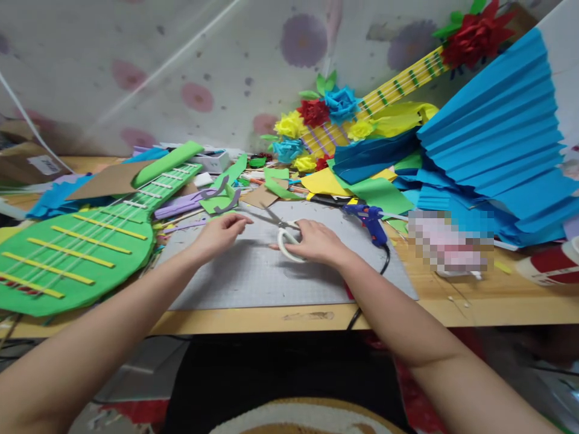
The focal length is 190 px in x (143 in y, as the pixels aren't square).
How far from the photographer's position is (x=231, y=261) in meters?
0.362

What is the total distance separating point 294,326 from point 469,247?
34.2 centimetres

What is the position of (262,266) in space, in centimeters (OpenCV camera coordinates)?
(-4.8, 12.1, 35.3)

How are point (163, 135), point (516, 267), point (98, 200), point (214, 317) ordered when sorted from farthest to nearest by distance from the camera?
point (163, 135)
point (98, 200)
point (516, 267)
point (214, 317)

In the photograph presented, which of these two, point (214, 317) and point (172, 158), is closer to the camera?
point (214, 317)

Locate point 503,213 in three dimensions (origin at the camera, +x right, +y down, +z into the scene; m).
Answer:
(0.449, -0.008, 0.380)

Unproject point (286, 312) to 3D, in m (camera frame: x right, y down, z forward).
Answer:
(-0.004, 0.198, 0.300)

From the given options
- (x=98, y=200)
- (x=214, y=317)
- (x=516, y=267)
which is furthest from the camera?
(x=98, y=200)

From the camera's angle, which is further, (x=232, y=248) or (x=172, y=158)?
(x=172, y=158)

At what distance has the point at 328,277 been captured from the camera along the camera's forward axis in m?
0.333

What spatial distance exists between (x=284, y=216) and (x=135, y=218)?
29.3cm

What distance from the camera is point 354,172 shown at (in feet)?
1.621

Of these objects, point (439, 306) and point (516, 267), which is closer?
point (439, 306)

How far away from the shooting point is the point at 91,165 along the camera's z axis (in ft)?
1.949

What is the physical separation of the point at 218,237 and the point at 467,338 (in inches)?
45.94

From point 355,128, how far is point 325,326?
54.8 centimetres

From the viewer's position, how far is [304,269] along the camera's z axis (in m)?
0.348

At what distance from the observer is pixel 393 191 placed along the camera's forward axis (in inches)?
16.72

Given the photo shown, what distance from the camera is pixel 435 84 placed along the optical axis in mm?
430

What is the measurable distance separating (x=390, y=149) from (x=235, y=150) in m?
0.444

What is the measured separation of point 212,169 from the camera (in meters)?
0.527

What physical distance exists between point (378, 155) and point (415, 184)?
14.0cm

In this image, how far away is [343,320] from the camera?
0.945ft
